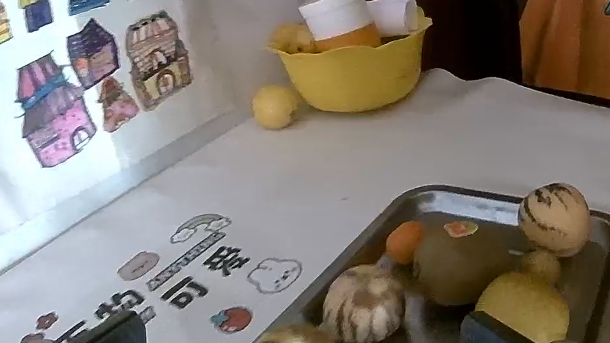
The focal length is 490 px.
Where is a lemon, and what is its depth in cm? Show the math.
Location: (275, 106)
Endpoints: (251, 107), (299, 107)
Apparent size = 299 - 251 = 48 px
Actual size ≈ 6.0 cm
Depth = focal length * actual size / apparent size = 490 * 6.0 / 48 = 61.2 cm
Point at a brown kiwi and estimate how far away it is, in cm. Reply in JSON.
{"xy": [461, 271], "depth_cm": 28.9}
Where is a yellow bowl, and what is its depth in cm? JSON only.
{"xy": [353, 75], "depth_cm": 55.0}
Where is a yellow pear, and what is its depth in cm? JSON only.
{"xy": [526, 310], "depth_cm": 23.1}
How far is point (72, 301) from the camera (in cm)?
39.4
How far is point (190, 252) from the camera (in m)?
0.428
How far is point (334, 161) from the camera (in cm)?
51.9
